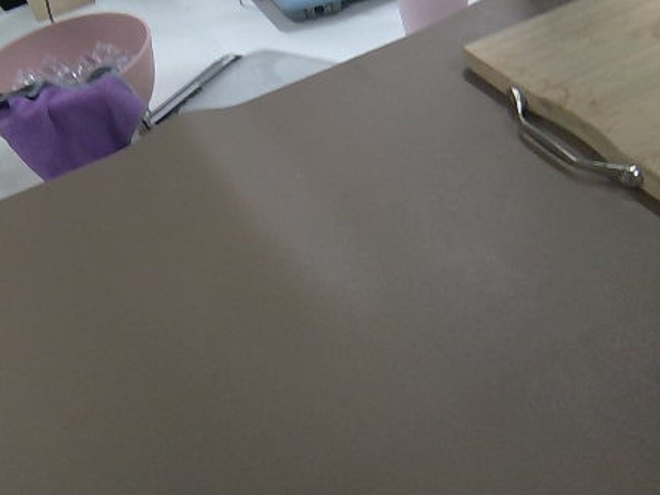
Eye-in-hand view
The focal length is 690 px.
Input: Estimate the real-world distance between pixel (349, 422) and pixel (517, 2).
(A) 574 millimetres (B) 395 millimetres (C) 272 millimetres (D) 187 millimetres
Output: (B)
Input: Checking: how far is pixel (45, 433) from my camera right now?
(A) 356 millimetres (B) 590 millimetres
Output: (A)
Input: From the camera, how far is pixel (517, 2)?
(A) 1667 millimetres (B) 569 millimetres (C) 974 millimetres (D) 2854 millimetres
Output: (B)
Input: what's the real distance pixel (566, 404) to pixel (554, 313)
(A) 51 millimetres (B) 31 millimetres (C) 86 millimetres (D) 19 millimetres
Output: (A)
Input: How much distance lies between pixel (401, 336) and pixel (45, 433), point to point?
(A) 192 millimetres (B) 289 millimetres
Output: (A)
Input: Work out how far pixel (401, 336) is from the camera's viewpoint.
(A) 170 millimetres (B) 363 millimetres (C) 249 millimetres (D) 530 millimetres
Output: (B)
